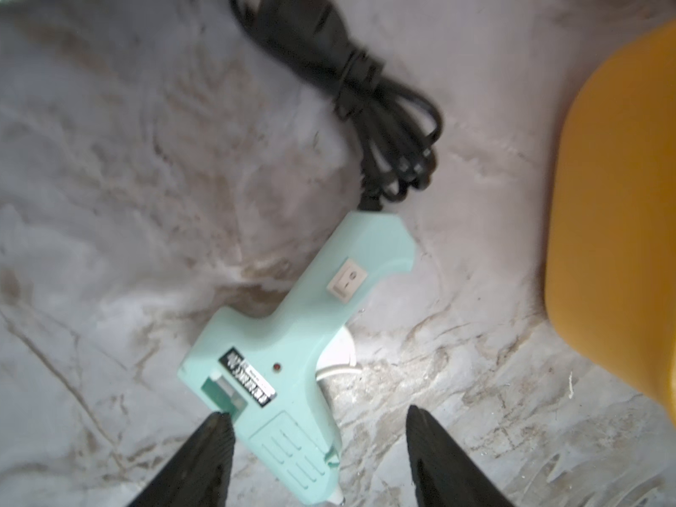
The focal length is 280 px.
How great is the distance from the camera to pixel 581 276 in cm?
12.4

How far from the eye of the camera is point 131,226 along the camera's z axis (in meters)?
0.118

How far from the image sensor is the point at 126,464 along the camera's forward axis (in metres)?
0.137

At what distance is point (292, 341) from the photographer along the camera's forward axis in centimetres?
11.6

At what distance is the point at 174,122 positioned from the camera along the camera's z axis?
11.4cm

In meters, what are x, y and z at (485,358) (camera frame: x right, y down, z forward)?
(0.082, 0.056, 0.164)

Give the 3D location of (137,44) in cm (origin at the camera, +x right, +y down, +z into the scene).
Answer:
(-7.7, -7.5, 10.7)

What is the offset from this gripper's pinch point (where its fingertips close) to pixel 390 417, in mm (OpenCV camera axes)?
(35, 33, 67)

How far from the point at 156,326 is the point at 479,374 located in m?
0.173

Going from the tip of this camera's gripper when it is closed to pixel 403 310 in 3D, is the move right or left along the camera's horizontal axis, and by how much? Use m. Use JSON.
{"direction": "right", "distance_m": 0.039}

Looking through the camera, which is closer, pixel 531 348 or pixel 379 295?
pixel 379 295

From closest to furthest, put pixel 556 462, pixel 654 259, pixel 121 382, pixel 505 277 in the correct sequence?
pixel 654 259 → pixel 121 382 → pixel 505 277 → pixel 556 462

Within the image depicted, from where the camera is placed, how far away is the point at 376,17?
12.1 centimetres

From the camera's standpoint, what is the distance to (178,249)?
0.123 meters

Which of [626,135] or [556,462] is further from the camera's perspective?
[556,462]

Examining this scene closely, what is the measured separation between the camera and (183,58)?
0.362 ft

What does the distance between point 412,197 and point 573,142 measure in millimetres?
73

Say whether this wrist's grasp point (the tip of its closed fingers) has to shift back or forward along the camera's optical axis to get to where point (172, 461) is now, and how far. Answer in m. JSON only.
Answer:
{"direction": "back", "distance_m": 0.027}

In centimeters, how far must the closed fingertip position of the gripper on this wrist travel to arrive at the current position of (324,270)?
5.1

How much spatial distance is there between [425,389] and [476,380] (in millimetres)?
30

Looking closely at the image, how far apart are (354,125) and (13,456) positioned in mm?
216

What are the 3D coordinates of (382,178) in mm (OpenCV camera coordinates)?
(18, -28, 119)

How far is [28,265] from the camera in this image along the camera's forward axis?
0.113m

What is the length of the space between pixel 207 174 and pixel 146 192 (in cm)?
2.6

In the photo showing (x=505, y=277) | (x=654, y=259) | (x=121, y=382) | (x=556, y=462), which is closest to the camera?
(x=654, y=259)

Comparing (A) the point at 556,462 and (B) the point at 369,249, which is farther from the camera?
(A) the point at 556,462

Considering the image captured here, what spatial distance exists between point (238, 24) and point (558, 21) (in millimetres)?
138
